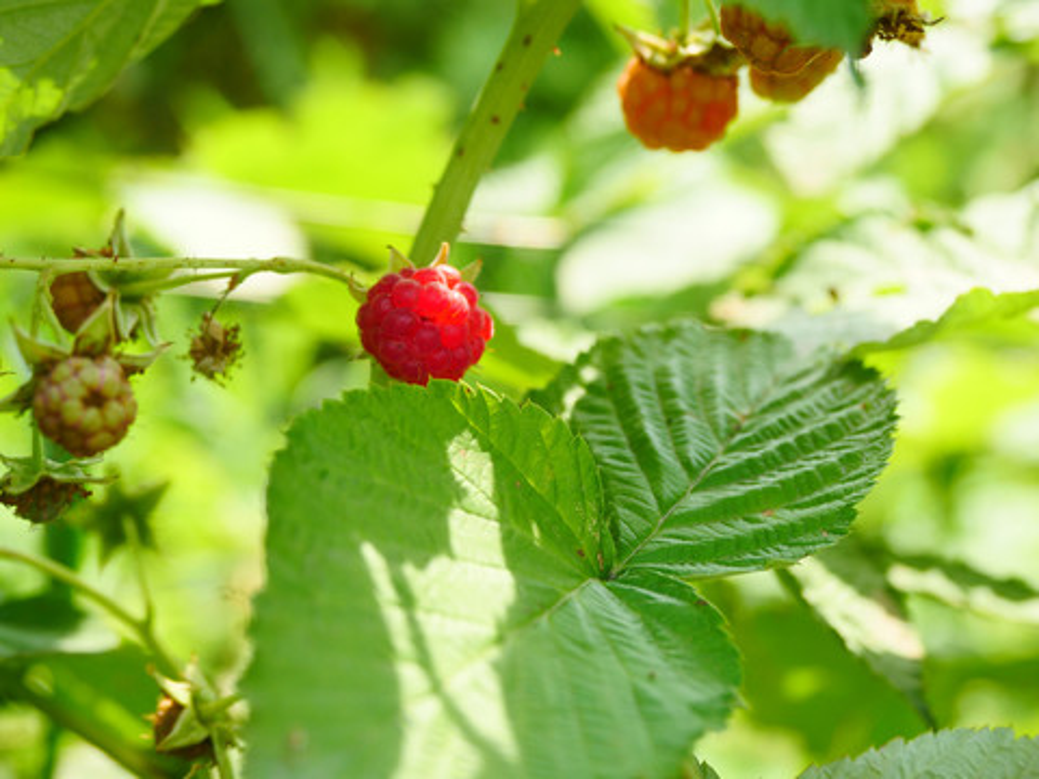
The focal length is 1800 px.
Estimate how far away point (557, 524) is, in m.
0.208
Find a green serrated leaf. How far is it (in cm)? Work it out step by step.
Location: (726, 444)
Edges: (535, 397), (882, 466)
Apparent span = √((882 − 535)² + (466 − 397)²) = 354 px
Real span ≈ 4.6 cm
Depth = focal length × real span ÷ apparent span = 1800 × 4.6 ÷ 354 = 23.4 cm
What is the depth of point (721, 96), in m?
0.240
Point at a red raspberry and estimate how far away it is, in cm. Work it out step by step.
Location: (425, 325)
Edges: (358, 314), (492, 334)
Apparent span = √((492 − 358)² + (334 − 314)²) = 135 px
Real span ≈ 1.6 cm
Depth = focal length × real span ÷ apparent span = 1800 × 1.6 ÷ 135 = 21.3 cm
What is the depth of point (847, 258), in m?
0.299
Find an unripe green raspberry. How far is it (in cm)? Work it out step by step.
Location: (85, 405)
Edges: (37, 416), (133, 392)
Apparent span = √((133 − 37)² + (416 − 392)²) = 99 px
Real span ≈ 1.1 cm
Depth = focal length × real span ÷ apparent span = 1800 × 1.1 ÷ 99 = 20.0 cm
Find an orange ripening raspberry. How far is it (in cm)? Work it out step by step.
Location: (676, 104)
Edges: (617, 91), (734, 115)
Apparent span = √((734 − 617)² + (115 − 91)²) = 119 px
Real span ≈ 1.6 cm
Depth = focal length × real span ÷ apparent span = 1800 × 1.6 ÷ 119 = 24.2 cm
